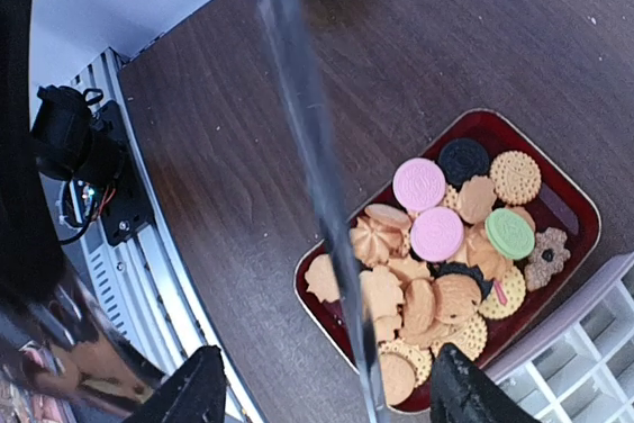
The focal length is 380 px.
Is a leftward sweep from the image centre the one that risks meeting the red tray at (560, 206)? No.
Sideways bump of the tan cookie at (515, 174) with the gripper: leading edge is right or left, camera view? Right.
